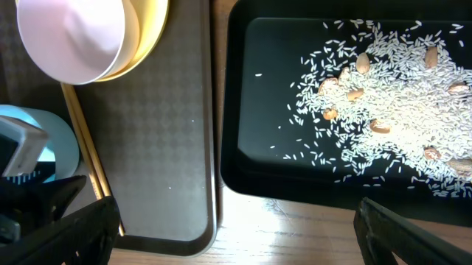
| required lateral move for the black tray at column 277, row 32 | right |
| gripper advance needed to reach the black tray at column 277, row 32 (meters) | 0.190 |
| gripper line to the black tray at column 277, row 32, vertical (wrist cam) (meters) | up 0.062 |
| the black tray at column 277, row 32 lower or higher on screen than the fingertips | higher |
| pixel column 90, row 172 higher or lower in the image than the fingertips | higher |
